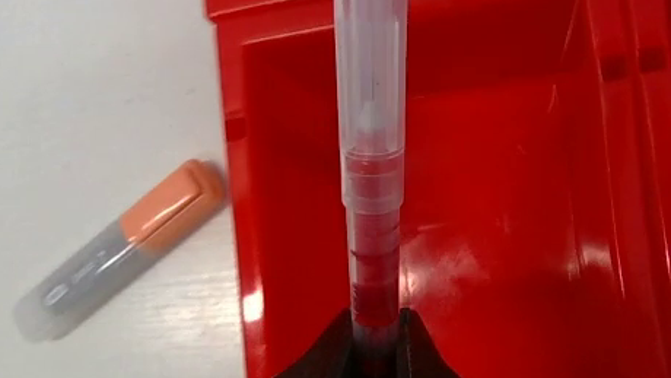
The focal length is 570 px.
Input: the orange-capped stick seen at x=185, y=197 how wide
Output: To grasp the orange-capped stick seen at x=185, y=197, the gripper must open about 2.4 centimeters.
